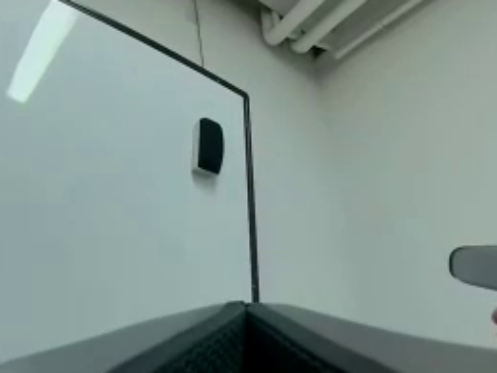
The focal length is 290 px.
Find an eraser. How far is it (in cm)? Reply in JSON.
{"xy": [208, 145], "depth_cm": 55.7}
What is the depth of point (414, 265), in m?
1.180
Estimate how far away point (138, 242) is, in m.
0.419
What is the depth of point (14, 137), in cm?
33.4
